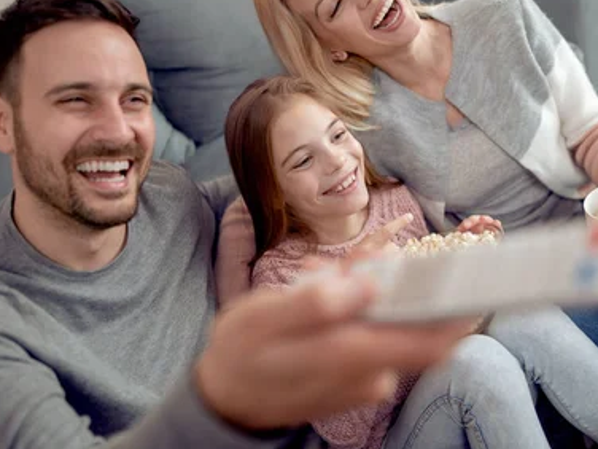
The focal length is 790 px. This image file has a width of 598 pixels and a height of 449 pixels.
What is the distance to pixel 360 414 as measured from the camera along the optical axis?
108 cm

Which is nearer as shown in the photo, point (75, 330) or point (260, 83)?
point (75, 330)

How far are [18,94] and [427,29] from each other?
28.1 inches

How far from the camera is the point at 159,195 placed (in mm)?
1202

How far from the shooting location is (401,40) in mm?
1308

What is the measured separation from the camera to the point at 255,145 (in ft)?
3.81

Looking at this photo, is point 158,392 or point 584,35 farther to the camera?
point 584,35

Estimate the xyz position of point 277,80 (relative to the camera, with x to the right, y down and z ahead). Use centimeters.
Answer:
(-3, -22, 121)

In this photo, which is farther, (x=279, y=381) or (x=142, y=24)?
(x=142, y=24)

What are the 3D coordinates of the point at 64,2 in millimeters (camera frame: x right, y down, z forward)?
(-301, -285, 1031)

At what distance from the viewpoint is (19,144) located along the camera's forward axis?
1.03 metres

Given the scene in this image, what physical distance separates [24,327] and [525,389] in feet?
2.05

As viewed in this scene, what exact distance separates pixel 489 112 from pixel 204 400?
93cm

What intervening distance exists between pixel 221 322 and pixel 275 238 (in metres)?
0.67

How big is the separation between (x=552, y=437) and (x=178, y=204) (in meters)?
0.71

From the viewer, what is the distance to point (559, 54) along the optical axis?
1.38 metres

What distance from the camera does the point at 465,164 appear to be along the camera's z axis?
53.4 inches

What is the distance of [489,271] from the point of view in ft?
1.71

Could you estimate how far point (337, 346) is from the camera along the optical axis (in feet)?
1.61

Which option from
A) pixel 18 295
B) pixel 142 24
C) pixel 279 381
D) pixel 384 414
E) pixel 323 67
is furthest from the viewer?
pixel 142 24

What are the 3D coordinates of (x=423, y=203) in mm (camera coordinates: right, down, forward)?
(218, -37, 1361)

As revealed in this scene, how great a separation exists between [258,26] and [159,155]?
0.35 meters

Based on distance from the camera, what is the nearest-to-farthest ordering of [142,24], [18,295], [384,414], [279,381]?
[279,381] → [18,295] → [384,414] → [142,24]
